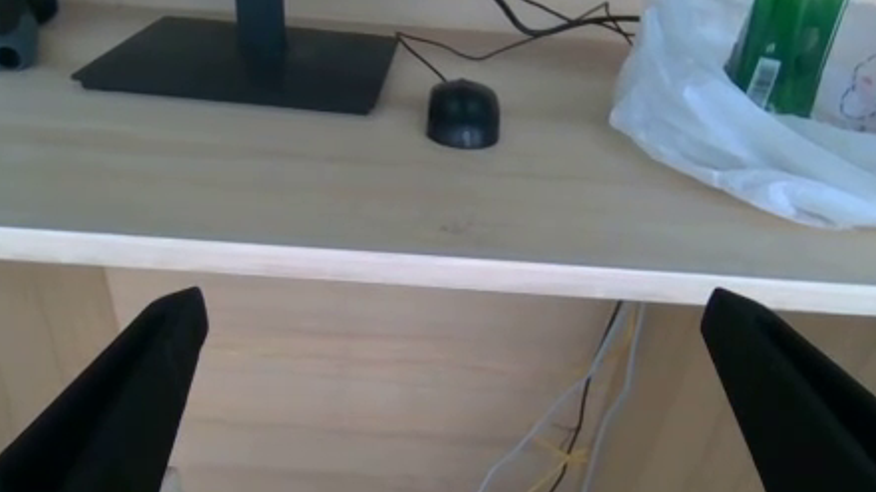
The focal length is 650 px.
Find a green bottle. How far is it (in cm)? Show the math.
Location: (791, 36)
Edges: (750, 14), (831, 43)
Span in pixels = √((831 - 750)² + (43 - 14)²) = 86 px
Real span ≈ 5.3 cm
Depth = focal length × real span / span in pixels = 650 × 5.3 / 86 = 40.1 cm
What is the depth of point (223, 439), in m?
1.035
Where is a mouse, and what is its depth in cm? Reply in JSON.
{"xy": [464, 112], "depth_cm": 41.7}
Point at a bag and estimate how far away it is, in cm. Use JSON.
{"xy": [811, 134], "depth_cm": 34.5}
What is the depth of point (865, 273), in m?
0.327
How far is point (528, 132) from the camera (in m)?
0.449
